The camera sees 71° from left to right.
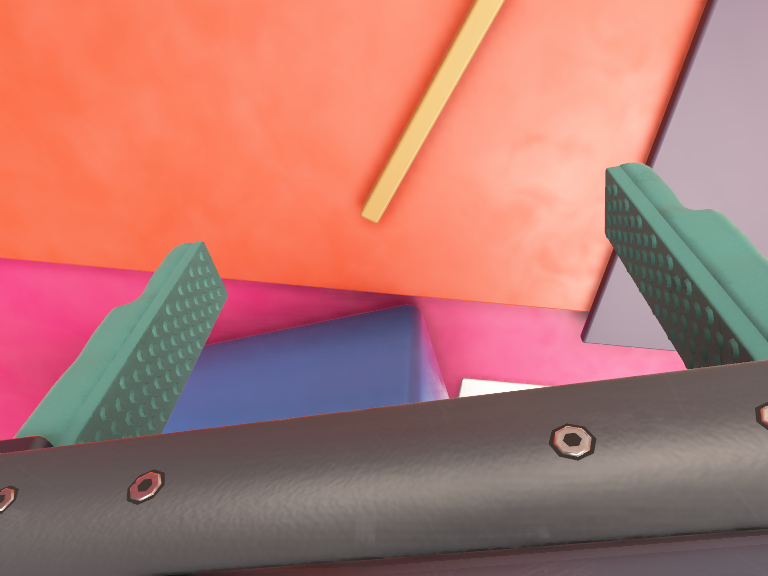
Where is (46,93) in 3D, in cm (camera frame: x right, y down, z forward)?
(-18.3, -10.5, 29.1)

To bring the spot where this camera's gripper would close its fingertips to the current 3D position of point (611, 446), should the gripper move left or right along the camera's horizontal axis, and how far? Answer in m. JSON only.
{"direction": "right", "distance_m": 0.019}

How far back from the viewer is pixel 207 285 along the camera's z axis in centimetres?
15.2

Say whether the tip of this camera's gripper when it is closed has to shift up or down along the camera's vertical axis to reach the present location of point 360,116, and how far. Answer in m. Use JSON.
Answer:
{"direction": "up", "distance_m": 0.078}

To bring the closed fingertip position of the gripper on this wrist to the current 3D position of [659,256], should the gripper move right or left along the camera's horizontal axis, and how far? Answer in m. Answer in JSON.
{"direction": "right", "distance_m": 0.051}

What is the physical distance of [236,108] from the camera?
29.1 cm

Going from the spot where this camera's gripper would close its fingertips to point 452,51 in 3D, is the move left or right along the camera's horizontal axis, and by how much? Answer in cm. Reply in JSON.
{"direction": "right", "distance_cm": 2.9}

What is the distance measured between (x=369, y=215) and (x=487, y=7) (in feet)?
0.40

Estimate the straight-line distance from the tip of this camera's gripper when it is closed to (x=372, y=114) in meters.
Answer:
0.16

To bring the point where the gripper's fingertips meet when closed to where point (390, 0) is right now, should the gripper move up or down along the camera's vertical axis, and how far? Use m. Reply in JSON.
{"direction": "up", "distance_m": 0.123}

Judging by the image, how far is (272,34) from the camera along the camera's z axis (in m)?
0.27

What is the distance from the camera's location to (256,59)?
10.86 inches

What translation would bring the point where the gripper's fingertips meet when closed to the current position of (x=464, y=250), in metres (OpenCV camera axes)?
(0.046, -0.009, 0.182)

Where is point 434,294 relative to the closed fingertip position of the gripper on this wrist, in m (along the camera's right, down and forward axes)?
(0.029, 0.019, 0.202)

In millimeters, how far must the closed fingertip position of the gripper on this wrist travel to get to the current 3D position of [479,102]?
161

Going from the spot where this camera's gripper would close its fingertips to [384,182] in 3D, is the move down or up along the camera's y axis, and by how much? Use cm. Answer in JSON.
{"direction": "up", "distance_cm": 4.4}

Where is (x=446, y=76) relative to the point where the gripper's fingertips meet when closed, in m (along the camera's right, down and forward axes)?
(0.027, -0.090, 0.115)

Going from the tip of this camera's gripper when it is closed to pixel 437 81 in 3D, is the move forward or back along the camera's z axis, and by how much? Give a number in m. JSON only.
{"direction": "forward", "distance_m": 0.116}
